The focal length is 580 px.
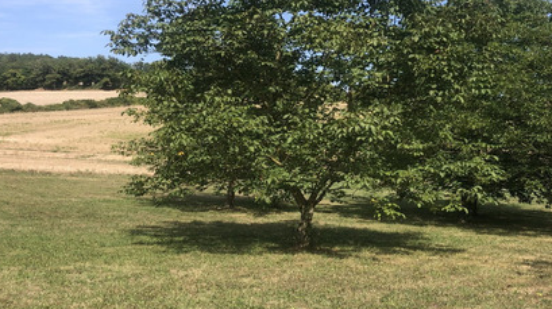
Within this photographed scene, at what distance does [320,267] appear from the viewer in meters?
15.0

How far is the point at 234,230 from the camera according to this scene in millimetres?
22833

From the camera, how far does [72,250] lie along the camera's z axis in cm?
1696

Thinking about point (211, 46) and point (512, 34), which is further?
point (512, 34)

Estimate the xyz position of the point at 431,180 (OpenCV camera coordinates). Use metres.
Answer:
(5.63, 0.92, 20.85)

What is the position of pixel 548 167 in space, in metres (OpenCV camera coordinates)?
(10.91, 0.54, 22.70)

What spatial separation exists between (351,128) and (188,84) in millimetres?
5167

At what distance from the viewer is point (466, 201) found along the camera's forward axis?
30313 mm

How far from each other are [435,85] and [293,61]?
4.00m

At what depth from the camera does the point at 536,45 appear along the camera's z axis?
26.4m

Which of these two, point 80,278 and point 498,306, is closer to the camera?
point 498,306

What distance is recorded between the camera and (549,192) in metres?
24.3

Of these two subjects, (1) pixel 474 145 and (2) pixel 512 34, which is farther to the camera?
(2) pixel 512 34

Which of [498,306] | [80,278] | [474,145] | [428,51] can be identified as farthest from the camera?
[474,145]

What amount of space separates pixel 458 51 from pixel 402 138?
9.65ft

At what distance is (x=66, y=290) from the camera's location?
39.9 ft

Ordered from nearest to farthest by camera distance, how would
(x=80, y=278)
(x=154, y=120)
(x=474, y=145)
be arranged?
(x=80, y=278), (x=474, y=145), (x=154, y=120)

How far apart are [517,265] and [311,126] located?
6961 mm

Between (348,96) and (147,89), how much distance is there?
6.46 meters

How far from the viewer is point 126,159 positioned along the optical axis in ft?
206

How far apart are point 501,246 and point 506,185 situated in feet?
22.9

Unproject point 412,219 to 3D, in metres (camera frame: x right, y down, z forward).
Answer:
(6.92, 3.26, 29.33)

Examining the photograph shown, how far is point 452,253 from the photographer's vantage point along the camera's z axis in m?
18.1
